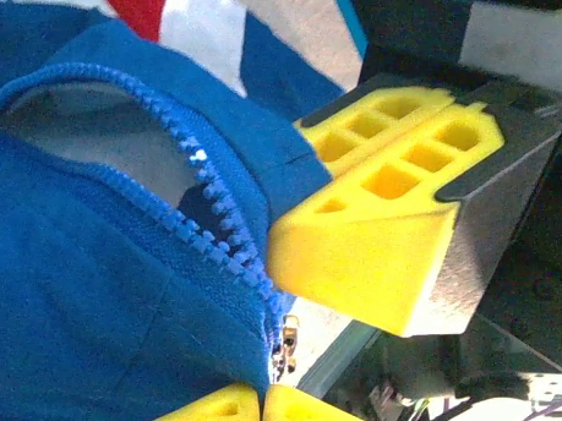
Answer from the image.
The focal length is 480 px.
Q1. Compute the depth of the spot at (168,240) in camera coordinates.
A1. It's about 0.096 m away.

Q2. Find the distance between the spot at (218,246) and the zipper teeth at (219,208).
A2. Close to 0.008 m.

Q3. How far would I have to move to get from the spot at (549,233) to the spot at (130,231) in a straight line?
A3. About 0.110 m apart.

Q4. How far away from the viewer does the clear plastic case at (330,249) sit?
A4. No clear plastic case in view, so I can't say.

